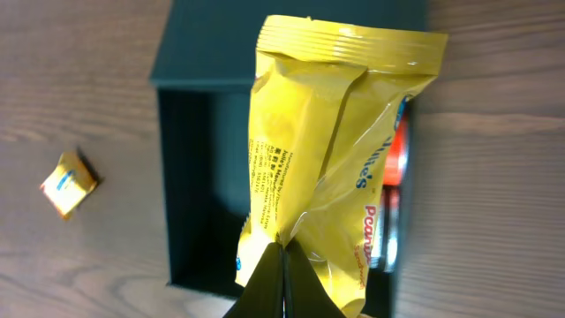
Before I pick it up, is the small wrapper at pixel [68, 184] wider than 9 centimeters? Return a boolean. false
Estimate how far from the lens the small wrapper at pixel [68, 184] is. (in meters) I'd estimate 0.36 meters.
